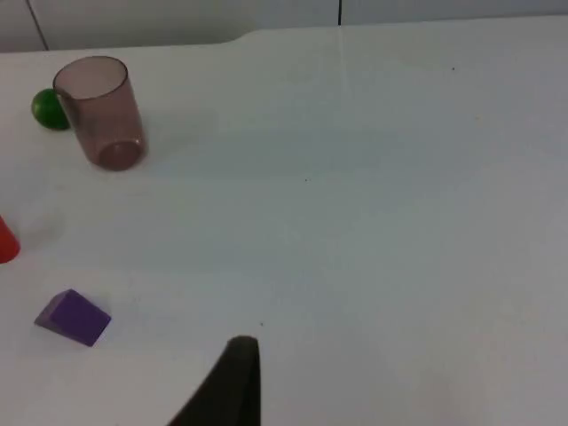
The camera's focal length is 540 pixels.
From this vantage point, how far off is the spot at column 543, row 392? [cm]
roughly 40.0 cm
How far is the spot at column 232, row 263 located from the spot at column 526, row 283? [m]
roughly 0.253 m
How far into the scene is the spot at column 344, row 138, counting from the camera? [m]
roughly 0.589 m
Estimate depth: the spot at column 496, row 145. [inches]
roughly 22.6 in
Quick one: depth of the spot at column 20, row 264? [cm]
roughly 49.2 cm
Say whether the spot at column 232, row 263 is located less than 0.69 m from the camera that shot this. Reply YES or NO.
YES
